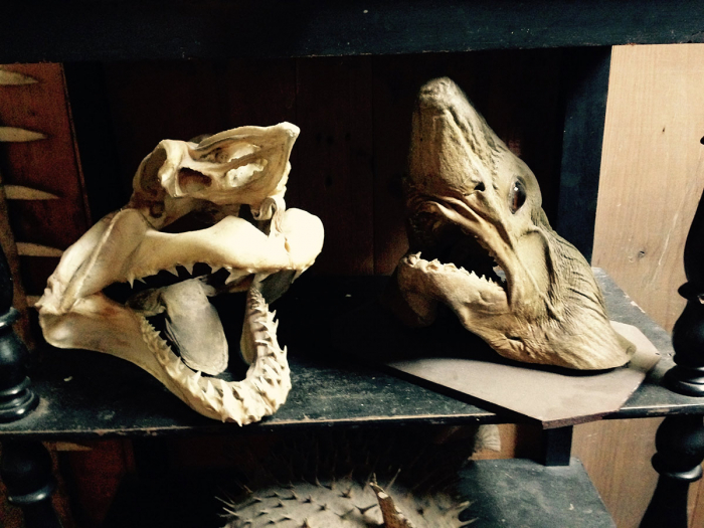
From where the picture was taken, the point at x=188, y=69 is about 1.13 meters away.
Judging by eye, the point at x=458, y=291 is 0.91 meters from the camera.
The bleached bone skull located at x=185, y=301 has a depth from the camera of 0.96 meters.
The photo places the skull lower jaw located at x=168, y=366 at a depth of 0.90 meters.
The distance separating the point at x=625, y=264 and the point at x=549, y=131 is roughly 0.23 meters.
Looking through the camera, the point at x=625, y=264 is about 1.24 meters away.
